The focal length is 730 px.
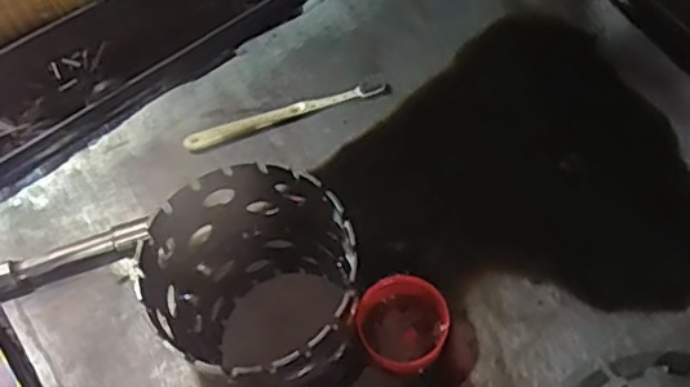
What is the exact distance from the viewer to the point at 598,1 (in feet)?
2.26

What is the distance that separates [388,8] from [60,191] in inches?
13.38

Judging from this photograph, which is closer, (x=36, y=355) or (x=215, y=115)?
(x=36, y=355)

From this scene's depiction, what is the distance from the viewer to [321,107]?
2.117 feet

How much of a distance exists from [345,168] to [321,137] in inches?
6.83

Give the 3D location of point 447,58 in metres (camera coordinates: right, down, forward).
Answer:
(0.095, -0.125, 0.673)

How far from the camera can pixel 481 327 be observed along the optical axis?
56.5 cm

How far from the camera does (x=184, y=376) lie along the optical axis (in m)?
0.57

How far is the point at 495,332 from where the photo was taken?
1.849 ft

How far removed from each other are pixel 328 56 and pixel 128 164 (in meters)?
0.20

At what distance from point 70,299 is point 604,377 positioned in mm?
419

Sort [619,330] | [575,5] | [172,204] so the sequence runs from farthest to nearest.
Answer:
1. [575,5]
2. [619,330]
3. [172,204]

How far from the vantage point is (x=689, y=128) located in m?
0.63

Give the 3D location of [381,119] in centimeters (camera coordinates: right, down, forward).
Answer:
(3.3, -6.7, 65.2)

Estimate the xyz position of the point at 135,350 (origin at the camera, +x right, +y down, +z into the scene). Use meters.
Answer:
(-0.165, 0.123, 0.571)

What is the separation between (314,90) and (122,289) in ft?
0.78

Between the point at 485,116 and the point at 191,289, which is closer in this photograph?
the point at 191,289

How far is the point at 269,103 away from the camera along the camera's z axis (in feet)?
2.10

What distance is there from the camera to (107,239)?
1.944ft

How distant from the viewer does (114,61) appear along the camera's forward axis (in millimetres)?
658

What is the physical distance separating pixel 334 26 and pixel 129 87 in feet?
0.64

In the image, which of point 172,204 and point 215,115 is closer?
point 172,204

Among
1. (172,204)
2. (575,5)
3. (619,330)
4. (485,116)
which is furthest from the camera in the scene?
(485,116)
